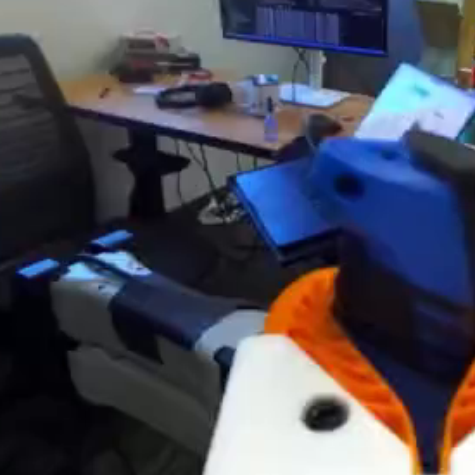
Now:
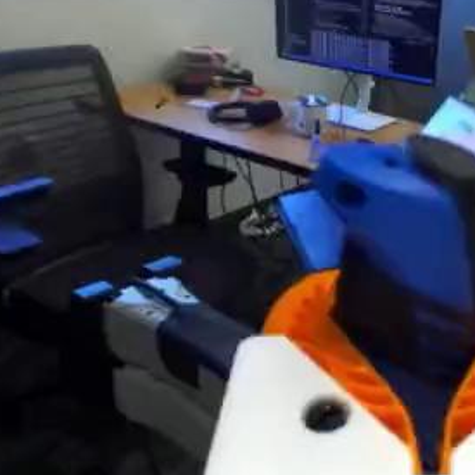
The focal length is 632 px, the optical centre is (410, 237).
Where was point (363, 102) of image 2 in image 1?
[316, 79]
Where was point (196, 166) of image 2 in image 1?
[147, 155]
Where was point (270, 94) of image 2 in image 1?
[219, 76]
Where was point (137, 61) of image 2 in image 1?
[76, 49]
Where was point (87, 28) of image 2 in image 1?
[19, 17]
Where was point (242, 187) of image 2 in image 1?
[197, 173]
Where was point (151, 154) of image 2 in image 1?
[99, 145]
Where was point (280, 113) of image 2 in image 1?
[230, 94]
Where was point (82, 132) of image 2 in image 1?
[22, 125]
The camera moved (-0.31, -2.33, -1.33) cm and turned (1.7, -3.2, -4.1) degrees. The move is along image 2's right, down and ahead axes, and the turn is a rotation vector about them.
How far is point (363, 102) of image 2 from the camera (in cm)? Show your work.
Same point in image 1: (316, 79)
Lens distortion: small
Without the rotation = (316, 79) rotated by (-1.7, 3.2, 4.1) degrees = (363, 95)
Disparity in y = 95 − 102 = -7 px, too small to triangulate
Depth ≈ 225.8 cm
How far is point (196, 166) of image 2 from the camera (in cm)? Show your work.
Same point in image 1: (147, 155)
Lens distortion: small
Without the rotation = (147, 155) rotated by (-1.7, 3.2, 4.1) degrees = (194, 159)
Disparity in y = 159 − 166 = -7 px, too small to triangulate
Depth ≈ 205.1 cm
